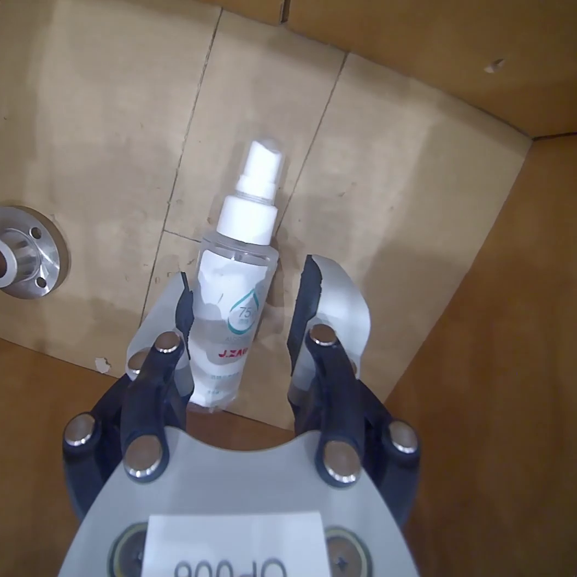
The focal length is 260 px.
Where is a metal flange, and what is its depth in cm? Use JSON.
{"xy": [12, 258], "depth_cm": 13.6}
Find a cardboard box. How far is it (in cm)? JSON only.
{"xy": [401, 164], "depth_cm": 13.3}
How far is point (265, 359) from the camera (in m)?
0.172
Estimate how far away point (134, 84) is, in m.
0.127
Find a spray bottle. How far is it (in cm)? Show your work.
Pixel: (231, 307)
Opposite edges: (214, 411), (257, 141)
Span in the image = √((257 - 214)² + (411 - 141)²) = 273 px
True span ≈ 13.6 cm
Depth = focal length · true span / span in the image = 260 · 13.6 / 273 = 13.0 cm
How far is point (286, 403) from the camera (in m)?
0.181
